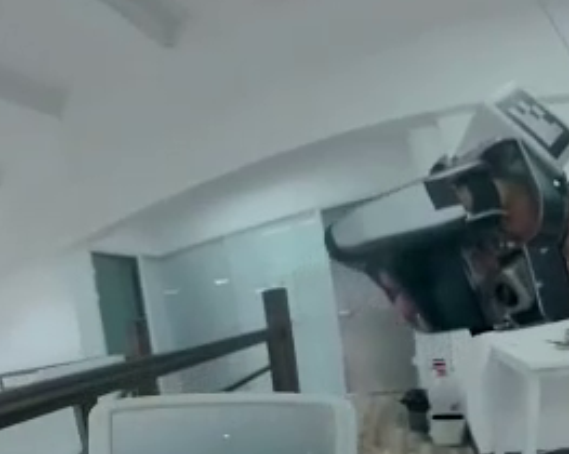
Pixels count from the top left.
How far off is the point at [24, 314] from whoever took this picture? (in centimeters)
Answer: around 380 cm
Depth estimate for the point at [7, 366], please. (in centimeters)
Answer: around 391 cm
Compare the point at [228, 65] with the point at [213, 316]: which one is closer to the camera?
Answer: the point at [228, 65]
